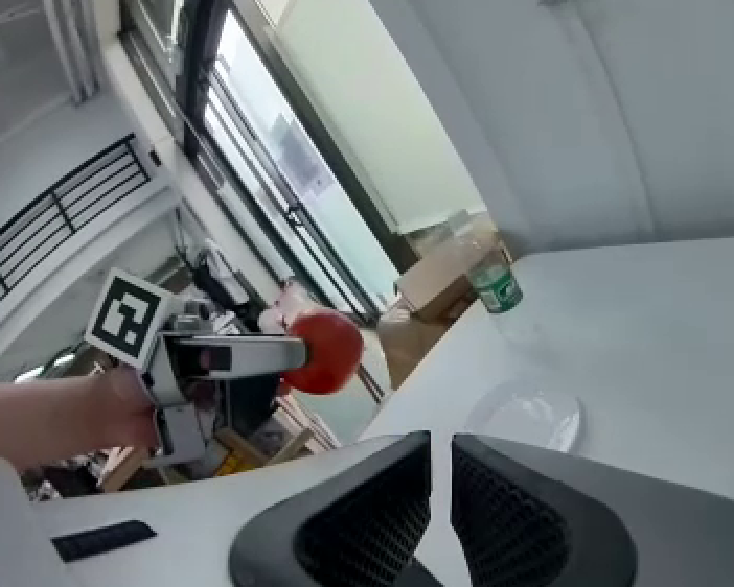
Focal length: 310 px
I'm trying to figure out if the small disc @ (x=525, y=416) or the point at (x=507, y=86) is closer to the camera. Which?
The small disc @ (x=525, y=416).
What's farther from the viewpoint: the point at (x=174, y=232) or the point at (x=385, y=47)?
The point at (x=174, y=232).
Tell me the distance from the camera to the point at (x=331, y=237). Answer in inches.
85.2 in.
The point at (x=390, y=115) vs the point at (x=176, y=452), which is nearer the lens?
The point at (x=176, y=452).
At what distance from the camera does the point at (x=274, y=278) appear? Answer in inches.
151.5 in.
